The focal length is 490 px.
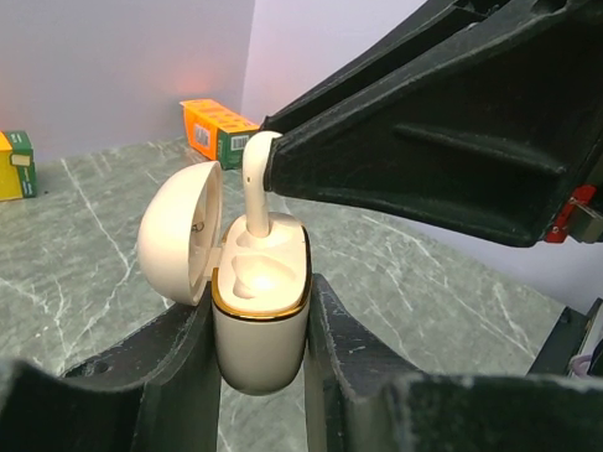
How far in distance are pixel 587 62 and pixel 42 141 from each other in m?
0.772

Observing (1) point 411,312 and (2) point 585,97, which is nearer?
(2) point 585,97

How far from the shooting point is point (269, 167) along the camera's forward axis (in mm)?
128

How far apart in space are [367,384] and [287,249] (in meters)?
0.058

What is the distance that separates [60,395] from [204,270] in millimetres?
76

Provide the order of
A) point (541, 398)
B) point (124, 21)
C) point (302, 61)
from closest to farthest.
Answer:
point (541, 398)
point (124, 21)
point (302, 61)

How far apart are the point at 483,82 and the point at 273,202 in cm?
64.2

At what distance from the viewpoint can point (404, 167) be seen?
0.438 feet

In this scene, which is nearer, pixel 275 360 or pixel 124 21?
pixel 275 360

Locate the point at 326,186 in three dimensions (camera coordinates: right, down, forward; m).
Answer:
(0.007, -0.011, 0.133)

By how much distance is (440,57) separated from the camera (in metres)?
0.121

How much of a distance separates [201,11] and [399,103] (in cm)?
79.9

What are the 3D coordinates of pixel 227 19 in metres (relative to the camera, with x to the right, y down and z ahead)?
(-0.134, -0.374, 0.868)

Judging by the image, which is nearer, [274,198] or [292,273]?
[292,273]

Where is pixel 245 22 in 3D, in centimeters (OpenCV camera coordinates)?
(-10.5, -38.1, 90.1)

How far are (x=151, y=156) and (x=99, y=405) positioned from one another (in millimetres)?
825

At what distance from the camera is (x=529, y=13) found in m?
0.114

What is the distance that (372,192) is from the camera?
0.137 metres

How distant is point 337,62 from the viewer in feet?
2.700

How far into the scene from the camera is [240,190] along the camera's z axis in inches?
30.60

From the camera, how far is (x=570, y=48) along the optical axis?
0.396 feet

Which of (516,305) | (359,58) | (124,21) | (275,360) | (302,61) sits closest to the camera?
(275,360)

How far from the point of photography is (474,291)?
0.649 m
